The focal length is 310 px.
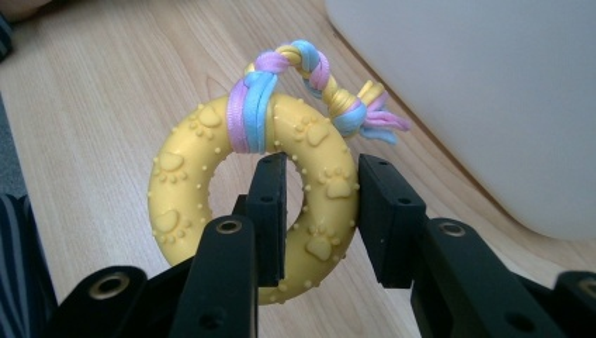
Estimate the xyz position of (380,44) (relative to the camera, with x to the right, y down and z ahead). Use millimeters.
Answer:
(53, -80, 196)

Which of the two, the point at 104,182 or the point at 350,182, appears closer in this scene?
the point at 350,182

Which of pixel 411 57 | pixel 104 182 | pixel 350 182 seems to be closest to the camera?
pixel 350 182

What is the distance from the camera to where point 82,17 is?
0.854 feet

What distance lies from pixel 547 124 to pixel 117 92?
263 millimetres

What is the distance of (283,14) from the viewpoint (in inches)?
10.26

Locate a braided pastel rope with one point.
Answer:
(321, 72)

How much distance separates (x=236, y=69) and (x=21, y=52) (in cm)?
17.6

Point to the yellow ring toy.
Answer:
(326, 192)

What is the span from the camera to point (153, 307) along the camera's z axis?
62mm

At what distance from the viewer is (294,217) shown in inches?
7.48

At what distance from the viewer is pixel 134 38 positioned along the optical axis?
249 mm

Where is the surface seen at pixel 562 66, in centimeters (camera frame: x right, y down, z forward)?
(9.8, -3.7, 11.2)

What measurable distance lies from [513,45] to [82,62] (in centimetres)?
28.5

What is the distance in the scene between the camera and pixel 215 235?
2.62 inches

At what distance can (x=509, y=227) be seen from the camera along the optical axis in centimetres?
18.7

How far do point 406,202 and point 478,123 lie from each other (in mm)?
114

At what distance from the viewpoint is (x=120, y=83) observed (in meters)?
0.230

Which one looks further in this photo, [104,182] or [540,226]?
[104,182]
